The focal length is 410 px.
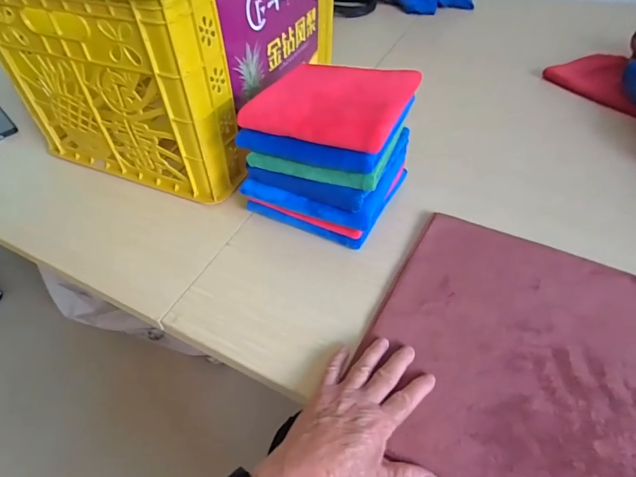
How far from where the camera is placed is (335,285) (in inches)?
19.11

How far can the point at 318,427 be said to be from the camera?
349 millimetres

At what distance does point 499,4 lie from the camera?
115.6 centimetres

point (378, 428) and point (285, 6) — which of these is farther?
point (285, 6)

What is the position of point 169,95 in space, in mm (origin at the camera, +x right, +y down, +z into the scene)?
(-182, -174, 481)

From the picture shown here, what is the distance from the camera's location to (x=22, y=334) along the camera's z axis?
1494 mm

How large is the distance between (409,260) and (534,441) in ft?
0.719

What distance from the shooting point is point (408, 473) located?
342mm

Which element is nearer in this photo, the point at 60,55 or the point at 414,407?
the point at 414,407

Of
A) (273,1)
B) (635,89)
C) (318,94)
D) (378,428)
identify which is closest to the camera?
(378,428)

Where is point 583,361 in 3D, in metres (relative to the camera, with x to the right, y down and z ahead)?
(0.256, 0.119, 0.419)

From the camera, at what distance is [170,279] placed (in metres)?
0.503

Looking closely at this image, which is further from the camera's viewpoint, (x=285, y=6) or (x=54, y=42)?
(x=285, y=6)

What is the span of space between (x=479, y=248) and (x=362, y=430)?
28.4 cm

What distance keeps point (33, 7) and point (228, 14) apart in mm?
240

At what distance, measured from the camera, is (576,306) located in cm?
46.6

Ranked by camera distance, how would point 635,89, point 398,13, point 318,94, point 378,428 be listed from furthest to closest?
point 398,13 > point 635,89 > point 318,94 > point 378,428

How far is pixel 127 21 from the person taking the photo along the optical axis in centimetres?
43.0

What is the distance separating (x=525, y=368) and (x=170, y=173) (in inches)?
20.48

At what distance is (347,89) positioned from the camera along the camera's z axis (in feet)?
1.585

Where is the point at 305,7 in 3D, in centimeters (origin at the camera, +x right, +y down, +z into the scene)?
(-2.3, -38.6, 67.9)

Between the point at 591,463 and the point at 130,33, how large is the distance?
608 mm

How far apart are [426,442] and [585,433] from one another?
5.40 inches
